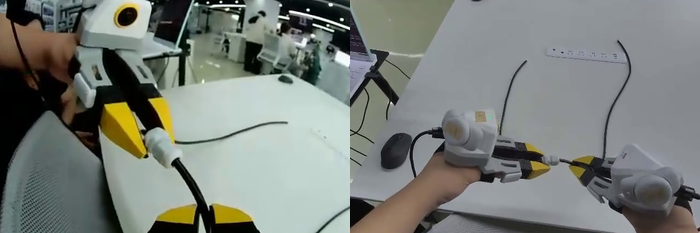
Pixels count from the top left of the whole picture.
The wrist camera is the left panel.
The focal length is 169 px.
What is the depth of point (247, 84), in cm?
75.9
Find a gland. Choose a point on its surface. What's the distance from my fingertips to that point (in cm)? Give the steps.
Where the fingertips would meet: pixel (203, 200), depth ≈ 12.5 cm
Gland: pixel (163, 148), depth ≈ 11.7 cm
Ahead = object depth − fingertip depth = 11.7 − 12.5 = -0.8 cm
Right of the fingertips ≈ -2.9 cm
Down from the fingertips ≈ -4.4 cm
Distance = √(ahead² + right² + down²) = √((-0.8)² + (-2.9)² + (-4.4)²) = 5.3 cm
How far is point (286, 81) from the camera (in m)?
0.862
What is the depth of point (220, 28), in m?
4.909
